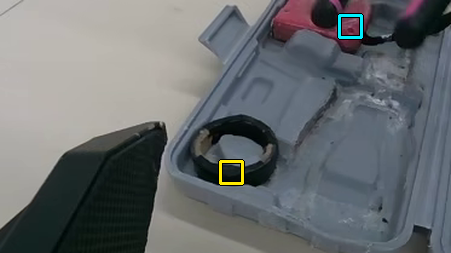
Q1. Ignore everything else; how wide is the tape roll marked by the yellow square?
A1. 43 mm

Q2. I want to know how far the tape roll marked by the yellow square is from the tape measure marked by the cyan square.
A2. 134 mm

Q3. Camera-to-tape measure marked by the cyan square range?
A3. 307 mm

